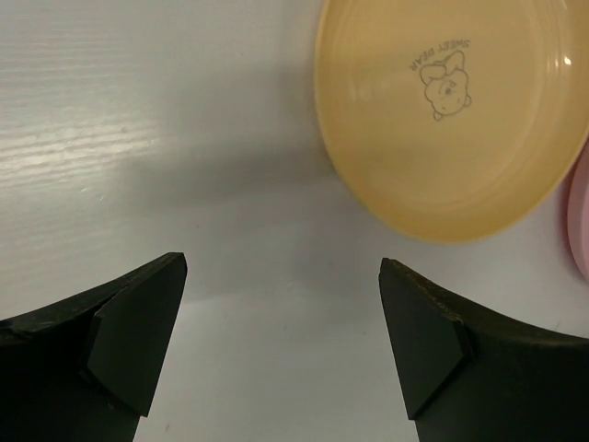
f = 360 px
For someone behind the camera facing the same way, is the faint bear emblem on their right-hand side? Yes.
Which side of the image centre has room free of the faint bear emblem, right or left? Left.
